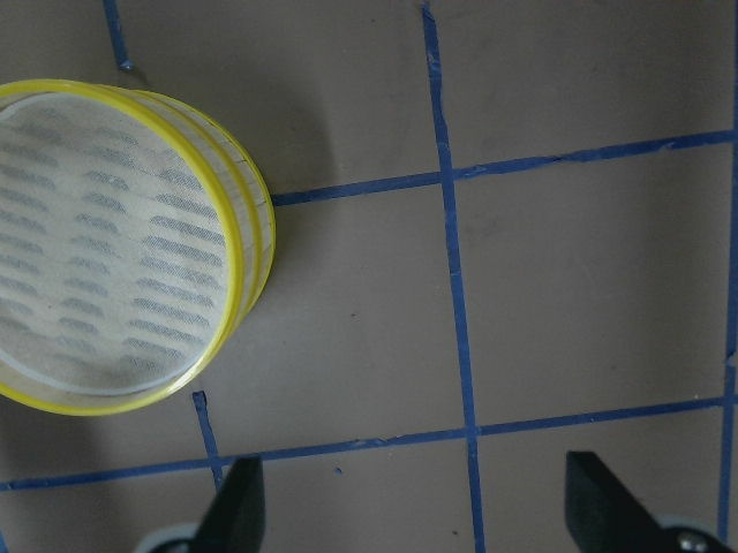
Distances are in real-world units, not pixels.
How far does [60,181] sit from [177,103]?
0.349 feet

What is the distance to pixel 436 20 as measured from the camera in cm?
41.1

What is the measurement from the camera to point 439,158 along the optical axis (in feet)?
1.433

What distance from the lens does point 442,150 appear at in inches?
17.13

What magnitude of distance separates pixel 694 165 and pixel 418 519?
1.321 feet

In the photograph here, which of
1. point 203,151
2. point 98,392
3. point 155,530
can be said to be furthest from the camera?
point 155,530

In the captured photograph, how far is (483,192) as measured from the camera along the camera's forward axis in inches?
17.42

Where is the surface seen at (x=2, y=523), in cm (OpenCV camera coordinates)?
(-37.0, 24.9, 53.3)

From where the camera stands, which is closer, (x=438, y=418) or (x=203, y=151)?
(x=203, y=151)

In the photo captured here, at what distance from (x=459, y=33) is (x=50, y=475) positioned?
548 mm

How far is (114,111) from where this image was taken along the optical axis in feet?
1.130

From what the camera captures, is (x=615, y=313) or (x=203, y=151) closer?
(x=203, y=151)

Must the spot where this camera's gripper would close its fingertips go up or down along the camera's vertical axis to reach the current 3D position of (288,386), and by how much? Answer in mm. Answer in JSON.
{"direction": "down", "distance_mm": 43}

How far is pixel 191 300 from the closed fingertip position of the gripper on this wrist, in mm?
264

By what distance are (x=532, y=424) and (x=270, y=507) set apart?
264 mm

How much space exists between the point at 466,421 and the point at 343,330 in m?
0.144

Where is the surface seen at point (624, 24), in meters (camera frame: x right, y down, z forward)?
(0.192, -0.192, 0.406)

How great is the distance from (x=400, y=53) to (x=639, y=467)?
43.2 centimetres

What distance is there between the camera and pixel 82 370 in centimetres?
39.2

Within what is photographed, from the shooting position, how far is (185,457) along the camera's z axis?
0.512 m

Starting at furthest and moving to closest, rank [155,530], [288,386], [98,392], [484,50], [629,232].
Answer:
[155,530] > [288,386] > [629,232] > [484,50] > [98,392]

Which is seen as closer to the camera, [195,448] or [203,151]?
[203,151]

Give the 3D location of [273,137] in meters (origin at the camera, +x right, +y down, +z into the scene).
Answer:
(-0.079, -0.113, 0.435)

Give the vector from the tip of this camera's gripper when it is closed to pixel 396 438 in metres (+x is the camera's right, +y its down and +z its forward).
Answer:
(0.011, 0.094, 0.342)

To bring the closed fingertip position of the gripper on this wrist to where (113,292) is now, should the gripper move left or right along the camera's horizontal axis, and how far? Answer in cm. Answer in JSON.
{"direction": "left", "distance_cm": 19.5}

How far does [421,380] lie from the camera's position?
488mm

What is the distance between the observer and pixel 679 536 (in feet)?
0.342
